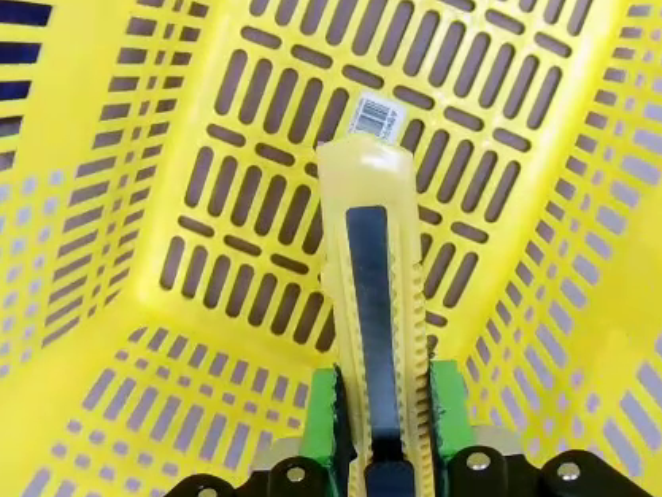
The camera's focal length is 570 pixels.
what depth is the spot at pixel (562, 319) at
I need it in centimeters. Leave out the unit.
24
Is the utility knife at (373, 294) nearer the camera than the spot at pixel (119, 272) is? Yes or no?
yes
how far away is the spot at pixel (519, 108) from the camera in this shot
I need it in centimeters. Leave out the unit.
28
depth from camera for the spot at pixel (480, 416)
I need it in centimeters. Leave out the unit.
28
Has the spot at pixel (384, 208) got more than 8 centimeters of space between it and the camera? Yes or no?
yes
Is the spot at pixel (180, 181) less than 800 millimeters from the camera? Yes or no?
yes
